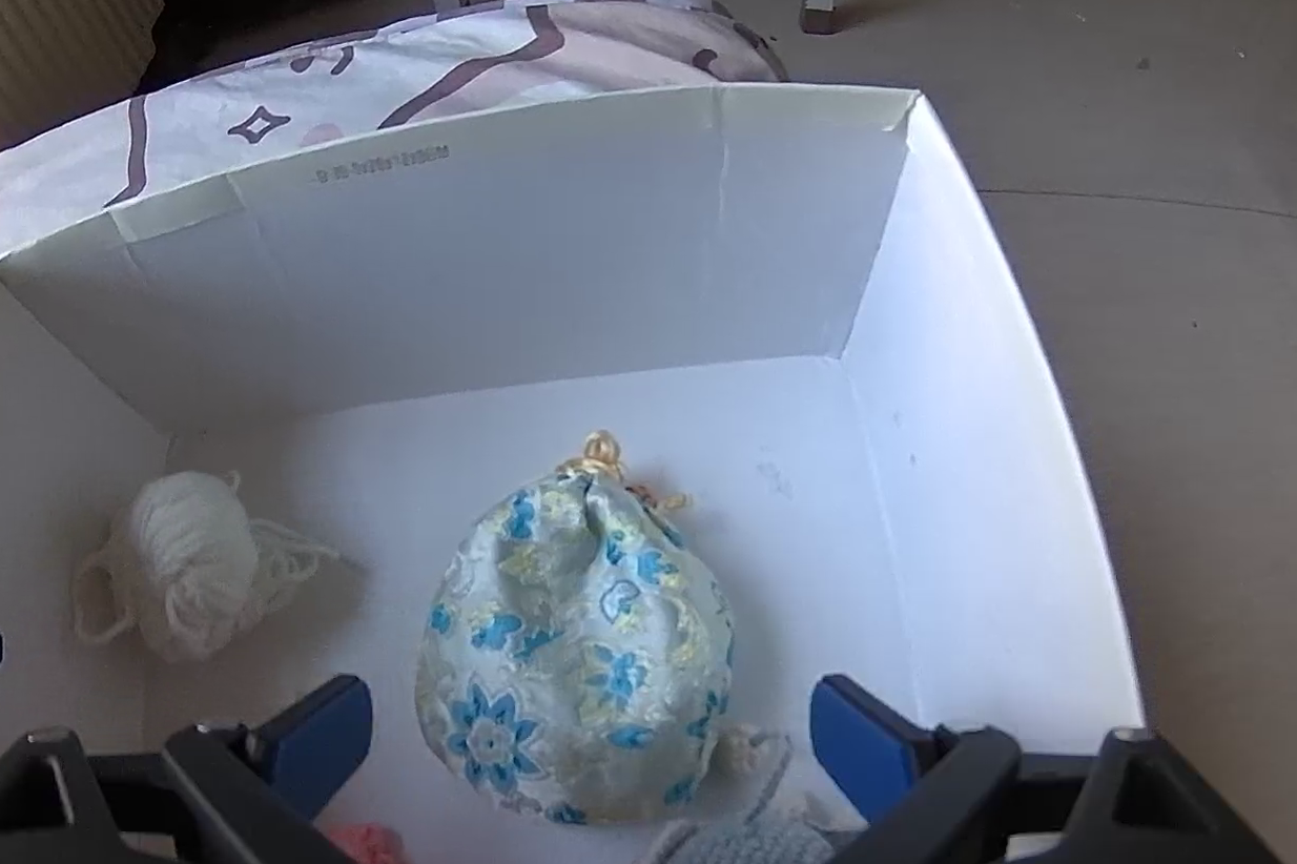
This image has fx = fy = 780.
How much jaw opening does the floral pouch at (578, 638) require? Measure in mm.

91 millimeters

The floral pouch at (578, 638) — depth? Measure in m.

0.205 meters

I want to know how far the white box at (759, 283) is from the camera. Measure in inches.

8.9 inches

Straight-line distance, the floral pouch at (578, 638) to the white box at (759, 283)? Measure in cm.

11.6 centimeters

